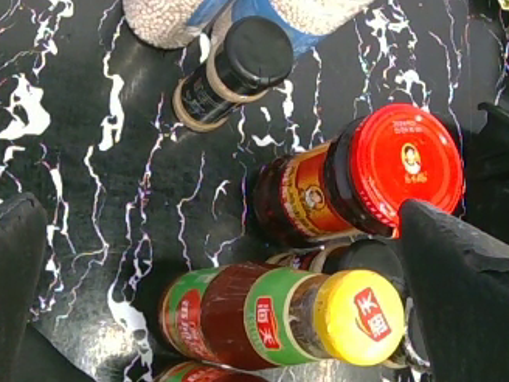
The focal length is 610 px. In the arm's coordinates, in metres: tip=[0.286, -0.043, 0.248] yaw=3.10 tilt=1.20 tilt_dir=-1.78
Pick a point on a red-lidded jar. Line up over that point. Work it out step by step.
Red-lidded jar: at (346, 188)
Spot straight below the gripper: (73, 276)
Error right in the image ≈ 0.116 m
Error up in the image ≈ 0.041 m
Image right, in the arm's axes = (cos(yaw), sin(yaw)) = (cos(3.10), sin(3.10)) = (-0.999, 0.042)
Image up, in the arm's axes = (-sin(yaw), cos(yaw)) = (-0.042, -0.999)
Move = error right · image right + error up · image up = 0.116 · (-0.999, 0.042) + 0.041 · (-0.042, -0.999) = (-0.118, -0.036) m
New position = tip + move = (0.286, -0.043) + (-0.118, -0.036) = (0.168, -0.079) m
Distance to move = √((-0.118)² + (-0.036)²) = 0.123 m
Lined up before moving (within 0.02 m)? 0.123 ≥ 0.02, so no
